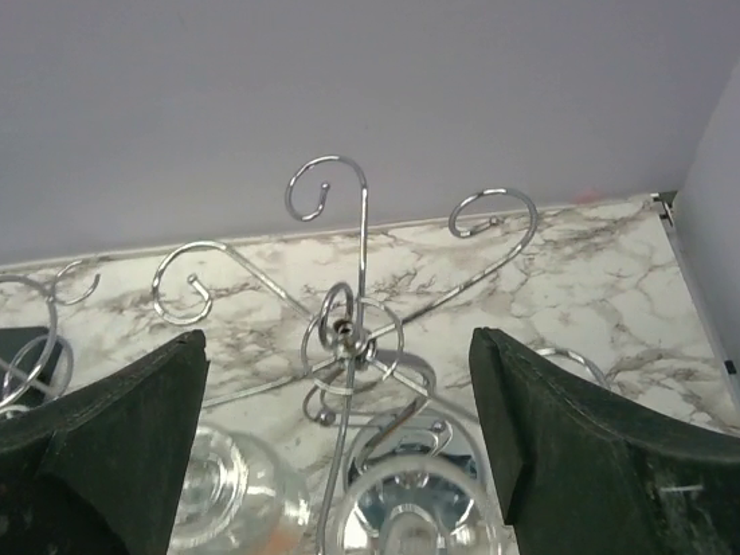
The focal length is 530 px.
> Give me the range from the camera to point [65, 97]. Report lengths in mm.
570 millimetres
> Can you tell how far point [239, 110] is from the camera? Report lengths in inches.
23.1 inches
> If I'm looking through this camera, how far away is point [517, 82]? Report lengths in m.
0.556 metres
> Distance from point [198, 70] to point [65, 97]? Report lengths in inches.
6.3 inches
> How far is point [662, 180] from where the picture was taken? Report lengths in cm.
67.8 centimetres
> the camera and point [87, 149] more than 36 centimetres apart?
yep
